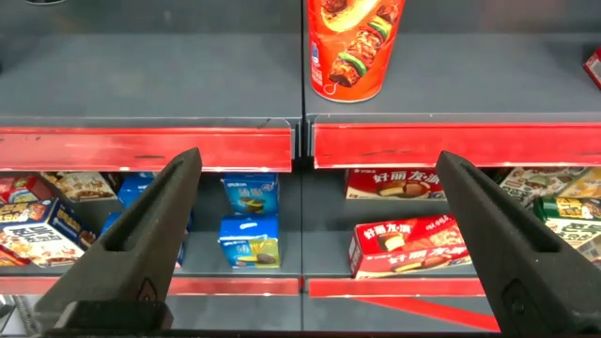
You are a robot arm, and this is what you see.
Query: Give me the range from the camera to the point at (471, 101). (Unit: centimetres) Answer in a sentence.
Result: In this image, the depth of the point at (471, 101) is roughly 31.6 centimeters.
Query: Judge whether the point at (161, 245) lies more than 4 centimeters away from the camera.
Result: yes
Query: distance from camera to the point at (436, 235) (centimetres)? Answer in a sentence.
Result: From the lens, the point at (436, 235) is about 50.7 centimeters away.
Query: Of the point at (340, 148) and the point at (404, 243), which one is farther from the camera? Answer in a sentence.
Result: Of the point at (404, 243) and the point at (340, 148), the one with the larger depth is the point at (404, 243).
Query: How far do you reckon the point at (161, 245) is from the point at (340, 148) (centimetres)? Answer in a sentence.
Result: The estimated distance from the point at (340, 148) to the point at (161, 245) is 24.8 centimeters.
Query: Give me the depth of the point at (118, 119). (Unit: centimetres) Answer in a sentence.
Result: The z-distance from the camera to the point at (118, 119) is 28.3 centimeters.
